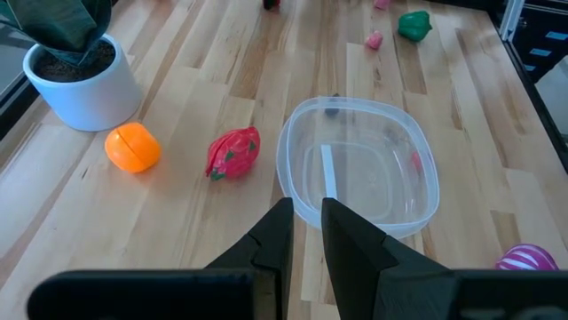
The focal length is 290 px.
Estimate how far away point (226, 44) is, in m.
0.46
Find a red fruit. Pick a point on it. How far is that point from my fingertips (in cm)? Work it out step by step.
Where the fingertips would meet: pixel (313, 214), depth ~ 11.0 cm
Red fruit: pixel (233, 150), depth ~ 30.1 cm
Forward = object depth - fingertip depth = 30.1 - 11.0 = 19.1 cm
Right of the fingertips ~ -6.5 cm
Down from the fingertips ~ -3.3 cm
Distance = sqrt(forward**2 + right**2 + down**2) = sqrt(19.1**2 + (-6.5)**2 + (-3.3)**2) = 20.4 cm
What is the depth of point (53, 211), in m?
0.29
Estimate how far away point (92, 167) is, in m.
0.32
